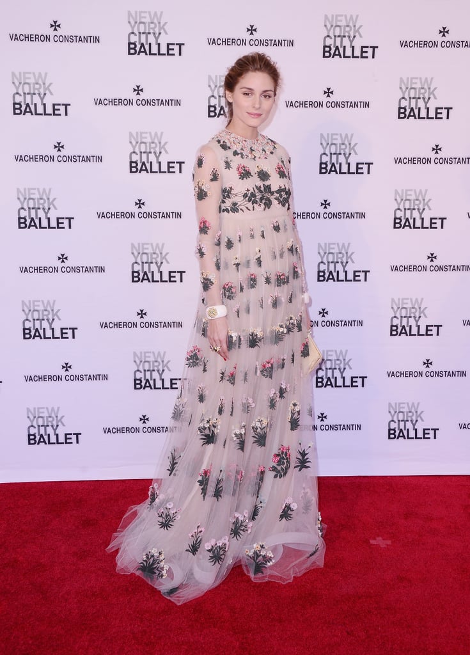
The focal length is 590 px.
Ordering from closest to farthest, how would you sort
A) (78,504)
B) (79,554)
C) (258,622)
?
(258,622)
(79,554)
(78,504)

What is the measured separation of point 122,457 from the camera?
3.59 metres

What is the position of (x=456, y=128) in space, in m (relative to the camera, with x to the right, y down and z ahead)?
(1.25, -1.12, 3.33)

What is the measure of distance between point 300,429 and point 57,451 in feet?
5.37

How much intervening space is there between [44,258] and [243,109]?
154 cm

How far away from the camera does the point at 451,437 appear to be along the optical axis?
368 cm

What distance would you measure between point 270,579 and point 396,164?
90.6 inches

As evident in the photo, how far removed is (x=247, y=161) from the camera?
2418mm

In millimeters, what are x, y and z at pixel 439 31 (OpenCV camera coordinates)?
(1121, -1620, 3234)

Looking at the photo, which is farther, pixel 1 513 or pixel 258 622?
pixel 1 513

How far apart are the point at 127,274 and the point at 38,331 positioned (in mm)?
614

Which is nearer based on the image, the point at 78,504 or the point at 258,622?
the point at 258,622

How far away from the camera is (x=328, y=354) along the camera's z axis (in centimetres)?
356

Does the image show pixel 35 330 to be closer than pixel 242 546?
No

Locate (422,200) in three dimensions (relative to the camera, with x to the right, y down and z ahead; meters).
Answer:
(1.08, -0.73, 3.39)

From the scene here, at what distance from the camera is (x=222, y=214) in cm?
240

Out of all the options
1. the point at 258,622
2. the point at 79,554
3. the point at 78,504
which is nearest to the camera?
the point at 258,622

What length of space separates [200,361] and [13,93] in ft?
6.03

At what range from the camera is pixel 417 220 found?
3.42 meters

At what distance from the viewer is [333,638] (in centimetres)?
217

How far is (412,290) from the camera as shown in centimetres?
350

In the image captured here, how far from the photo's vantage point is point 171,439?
2.64m

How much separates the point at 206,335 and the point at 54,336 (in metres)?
1.31
